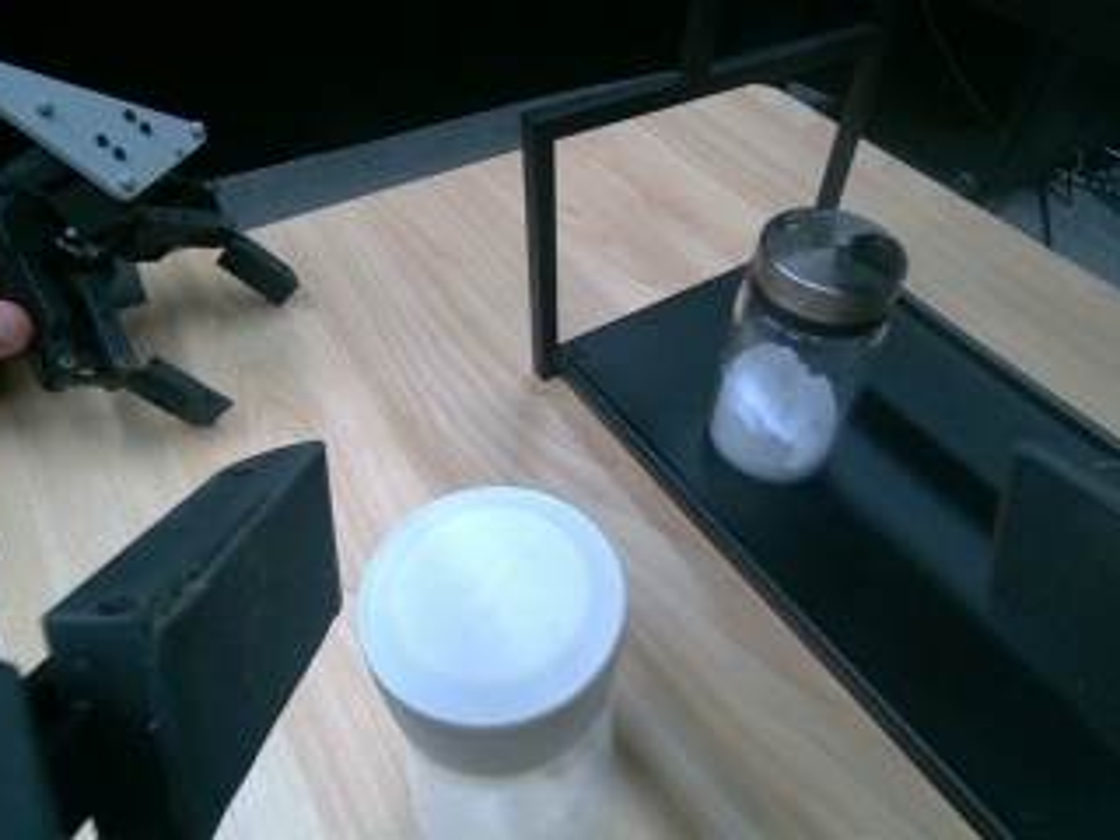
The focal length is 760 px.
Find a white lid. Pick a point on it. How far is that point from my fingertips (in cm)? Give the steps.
Where the fingertips would meet: pixel (647, 465), depth ≈ 11.2 cm
White lid: pixel (491, 614), depth ≈ 14.6 cm
Ahead = object depth − fingertip depth = 14.6 − 11.2 = 3.4 cm
Right of the fingertips ≈ -2.7 cm
Down from the fingertips ≈ 3.1 cm
Straight-line distance = √(ahead² + right² + down²) = √(3.4² + (-2.7)² + 3.1²) = 5.3 cm
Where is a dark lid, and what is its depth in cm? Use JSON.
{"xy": [827, 267], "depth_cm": 25.4}
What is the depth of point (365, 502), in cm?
32.2
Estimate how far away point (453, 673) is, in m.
0.139
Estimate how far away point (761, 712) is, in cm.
26.5
